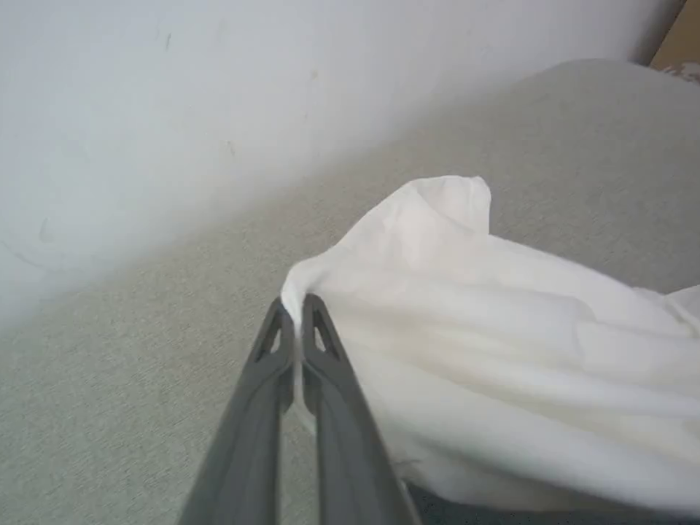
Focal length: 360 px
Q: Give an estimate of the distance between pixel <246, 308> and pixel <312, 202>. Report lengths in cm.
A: 13.2 centimetres
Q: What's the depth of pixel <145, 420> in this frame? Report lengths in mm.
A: 211 millimetres
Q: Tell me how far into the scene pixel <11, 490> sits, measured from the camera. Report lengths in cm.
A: 18.4 centimetres
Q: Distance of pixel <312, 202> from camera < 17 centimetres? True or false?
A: false
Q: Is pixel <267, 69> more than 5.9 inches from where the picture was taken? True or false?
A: true
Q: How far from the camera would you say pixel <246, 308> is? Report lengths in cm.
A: 26.6 centimetres
